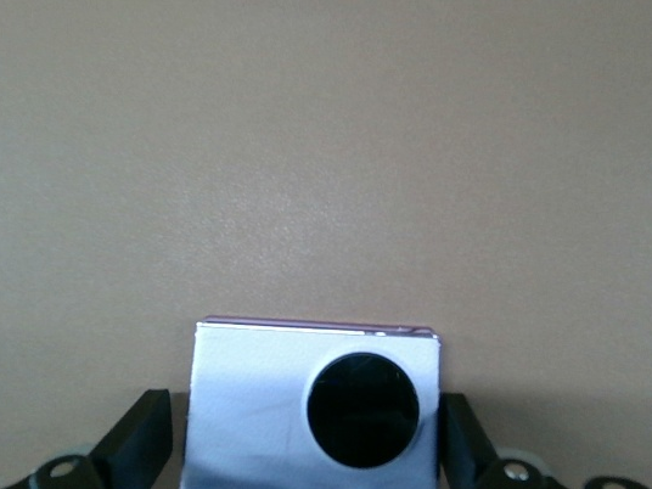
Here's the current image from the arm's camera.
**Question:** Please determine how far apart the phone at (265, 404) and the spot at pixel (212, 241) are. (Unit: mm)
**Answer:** 59

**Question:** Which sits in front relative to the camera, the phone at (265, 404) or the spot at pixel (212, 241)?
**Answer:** phone at (265, 404)

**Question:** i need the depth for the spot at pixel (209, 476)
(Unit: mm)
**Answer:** 143

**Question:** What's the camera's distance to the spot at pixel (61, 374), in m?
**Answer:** 0.164

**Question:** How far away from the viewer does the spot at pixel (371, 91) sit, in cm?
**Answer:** 17.4

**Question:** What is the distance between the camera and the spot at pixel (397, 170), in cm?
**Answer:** 16.8

